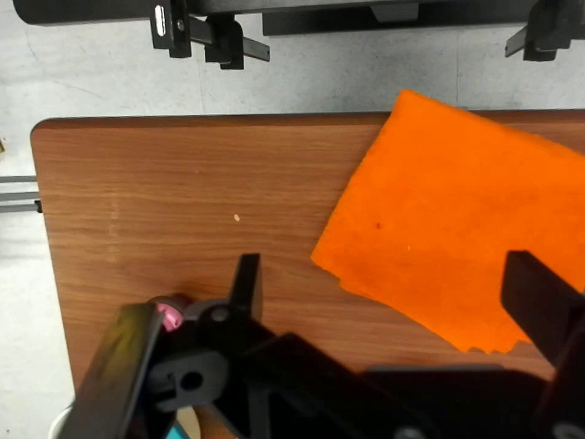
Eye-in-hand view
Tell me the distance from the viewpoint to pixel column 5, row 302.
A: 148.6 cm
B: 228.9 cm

A

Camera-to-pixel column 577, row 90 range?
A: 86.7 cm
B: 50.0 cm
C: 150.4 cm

A

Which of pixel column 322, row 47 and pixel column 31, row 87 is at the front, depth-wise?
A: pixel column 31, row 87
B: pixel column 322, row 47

B

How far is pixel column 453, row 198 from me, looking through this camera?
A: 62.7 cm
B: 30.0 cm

B

